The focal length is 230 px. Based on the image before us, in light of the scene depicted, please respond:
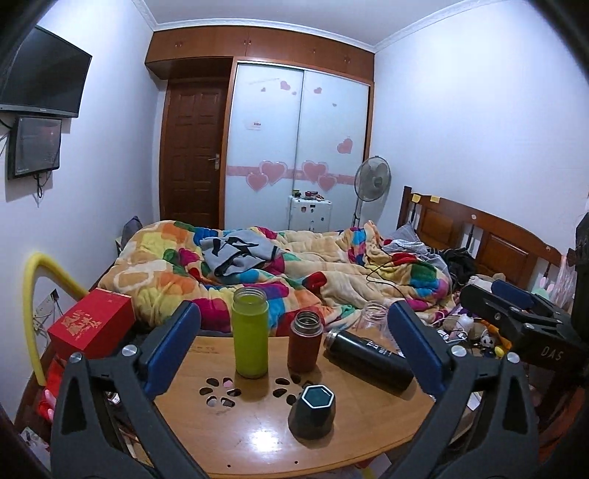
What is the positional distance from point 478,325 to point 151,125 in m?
3.438

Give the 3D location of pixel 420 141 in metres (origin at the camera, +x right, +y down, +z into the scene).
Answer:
(1.047, -0.801, 1.548)

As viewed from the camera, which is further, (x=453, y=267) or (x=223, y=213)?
(x=223, y=213)

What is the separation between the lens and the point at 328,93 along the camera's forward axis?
6.766 ft

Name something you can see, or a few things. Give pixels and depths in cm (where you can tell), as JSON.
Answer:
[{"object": "black flask", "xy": [368, 363], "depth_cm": 38.2}, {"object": "red box", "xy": [90, 322]}, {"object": "dark green hexagonal cup", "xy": [312, 413], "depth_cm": 23.9}, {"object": "brown bottle", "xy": [304, 341], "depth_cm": 37.1}, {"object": "round wooden table", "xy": [258, 439]}, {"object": "colourful blanket", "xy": [295, 265], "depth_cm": 97.1}]

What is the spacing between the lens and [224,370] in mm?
383

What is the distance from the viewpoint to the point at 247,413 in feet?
0.965

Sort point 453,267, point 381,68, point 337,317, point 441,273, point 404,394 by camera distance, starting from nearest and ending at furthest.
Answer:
point 404,394
point 337,317
point 441,273
point 453,267
point 381,68

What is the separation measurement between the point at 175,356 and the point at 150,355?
0.016m

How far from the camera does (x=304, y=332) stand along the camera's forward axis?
0.370 meters

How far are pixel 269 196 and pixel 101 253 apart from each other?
1.745 meters

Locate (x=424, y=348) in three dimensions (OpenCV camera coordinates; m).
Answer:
(0.057, 0.048, 0.079)

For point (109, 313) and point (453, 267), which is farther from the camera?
point (453, 267)

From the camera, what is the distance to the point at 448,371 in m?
0.062

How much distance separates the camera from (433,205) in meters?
1.435

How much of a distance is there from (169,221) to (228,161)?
123.0cm

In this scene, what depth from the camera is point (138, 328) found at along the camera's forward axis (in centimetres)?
56.3

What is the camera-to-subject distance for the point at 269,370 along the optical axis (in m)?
0.401
